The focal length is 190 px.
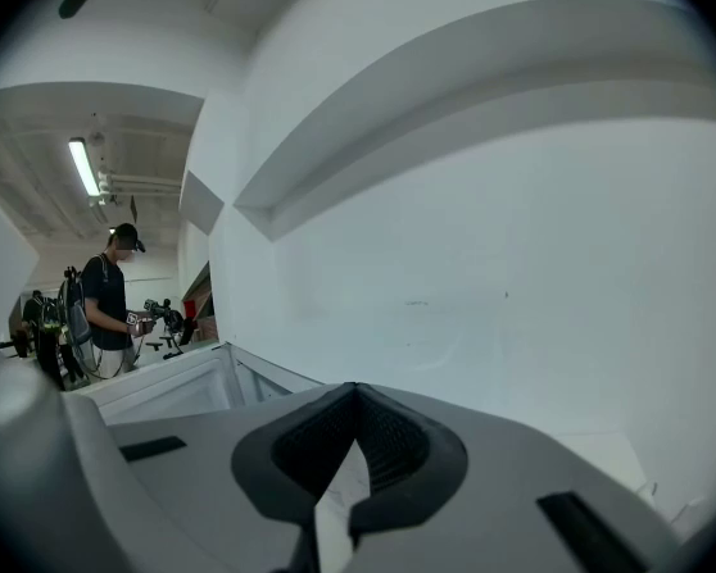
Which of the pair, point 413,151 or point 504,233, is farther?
point 413,151

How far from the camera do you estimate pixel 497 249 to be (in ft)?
0.966

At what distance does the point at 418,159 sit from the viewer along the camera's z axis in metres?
0.367

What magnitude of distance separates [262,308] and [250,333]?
109 mm

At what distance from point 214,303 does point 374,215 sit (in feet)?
2.911

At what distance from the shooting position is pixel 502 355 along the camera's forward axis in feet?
0.961

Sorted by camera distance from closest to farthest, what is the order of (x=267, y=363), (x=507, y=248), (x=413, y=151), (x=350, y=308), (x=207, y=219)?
(x=267, y=363)
(x=507, y=248)
(x=413, y=151)
(x=350, y=308)
(x=207, y=219)

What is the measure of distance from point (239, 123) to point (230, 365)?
0.958m

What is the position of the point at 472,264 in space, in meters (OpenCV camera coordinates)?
(0.212, -0.040, 0.324)

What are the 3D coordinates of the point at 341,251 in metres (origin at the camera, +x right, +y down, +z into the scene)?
(-0.044, -0.096, 0.526)

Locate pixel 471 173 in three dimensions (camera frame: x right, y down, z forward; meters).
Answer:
(0.216, -0.216, 0.307)

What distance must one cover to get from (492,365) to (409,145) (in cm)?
49.4

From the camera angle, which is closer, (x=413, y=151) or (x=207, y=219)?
(x=413, y=151)

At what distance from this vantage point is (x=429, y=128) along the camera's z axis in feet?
1.121

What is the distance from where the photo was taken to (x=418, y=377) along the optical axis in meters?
0.399

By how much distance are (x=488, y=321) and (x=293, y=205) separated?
69.0cm

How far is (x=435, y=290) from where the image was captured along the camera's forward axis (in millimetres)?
372

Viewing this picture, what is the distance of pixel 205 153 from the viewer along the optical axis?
22.31 inches

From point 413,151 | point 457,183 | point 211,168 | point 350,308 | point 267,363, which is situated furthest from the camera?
point 211,168

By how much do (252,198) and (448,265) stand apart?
0.713 meters

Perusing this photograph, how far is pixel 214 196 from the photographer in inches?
24.28

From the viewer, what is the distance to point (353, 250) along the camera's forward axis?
499mm

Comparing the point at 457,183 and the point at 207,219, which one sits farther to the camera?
the point at 207,219
